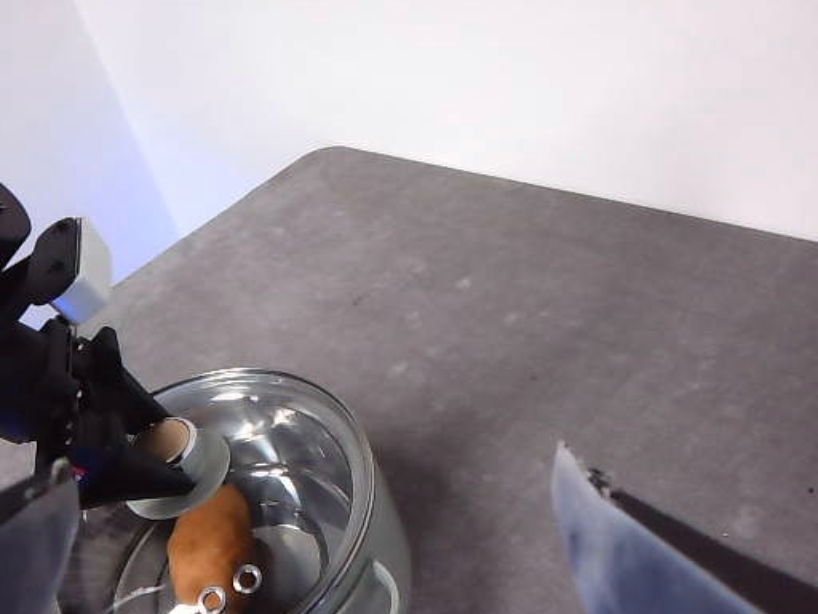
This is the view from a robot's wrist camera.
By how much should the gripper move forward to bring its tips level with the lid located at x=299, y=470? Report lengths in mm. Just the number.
368

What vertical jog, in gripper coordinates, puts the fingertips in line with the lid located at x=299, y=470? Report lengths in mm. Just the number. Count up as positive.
-223

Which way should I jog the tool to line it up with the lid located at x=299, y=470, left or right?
left

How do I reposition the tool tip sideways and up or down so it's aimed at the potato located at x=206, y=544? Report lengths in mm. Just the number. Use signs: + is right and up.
(-73, -221)

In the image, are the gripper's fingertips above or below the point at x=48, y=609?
above

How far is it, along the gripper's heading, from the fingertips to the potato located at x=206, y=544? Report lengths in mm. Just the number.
275

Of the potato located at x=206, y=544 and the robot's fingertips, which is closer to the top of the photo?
the robot's fingertips

